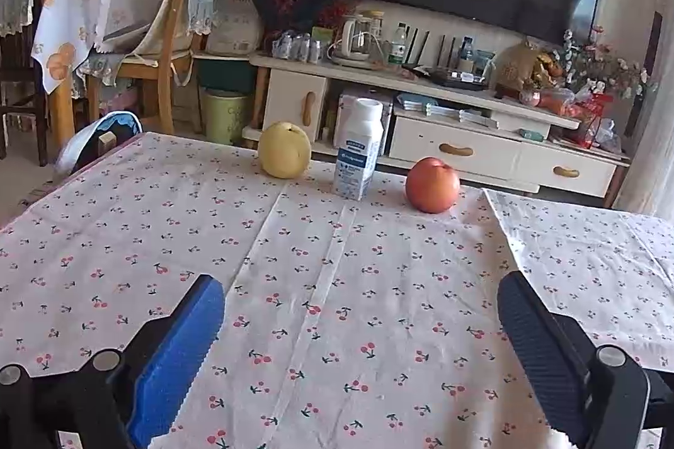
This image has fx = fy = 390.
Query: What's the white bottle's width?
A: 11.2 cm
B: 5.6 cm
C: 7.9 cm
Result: B
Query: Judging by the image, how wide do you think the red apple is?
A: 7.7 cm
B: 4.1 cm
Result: A
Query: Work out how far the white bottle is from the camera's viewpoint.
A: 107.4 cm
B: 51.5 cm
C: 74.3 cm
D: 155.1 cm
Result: B
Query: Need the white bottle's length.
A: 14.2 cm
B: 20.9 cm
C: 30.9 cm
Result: A
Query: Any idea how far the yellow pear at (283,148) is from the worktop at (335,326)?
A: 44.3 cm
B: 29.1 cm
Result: B
